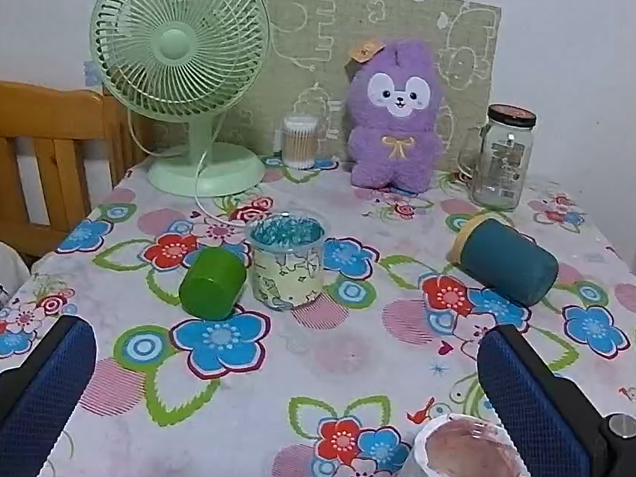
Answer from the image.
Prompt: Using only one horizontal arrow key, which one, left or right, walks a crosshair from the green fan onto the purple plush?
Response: right

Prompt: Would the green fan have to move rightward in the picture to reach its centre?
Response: yes

